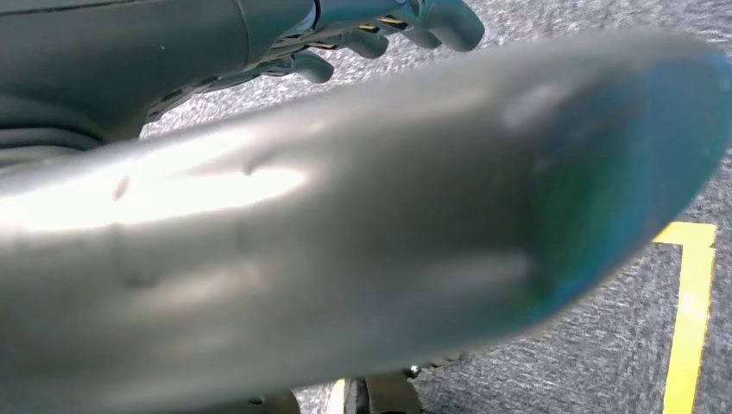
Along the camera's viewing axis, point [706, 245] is 31.7 centimetres out.
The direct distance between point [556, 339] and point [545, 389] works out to 5.1 centimetres.
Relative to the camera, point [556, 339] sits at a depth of 36.7 centimetres.
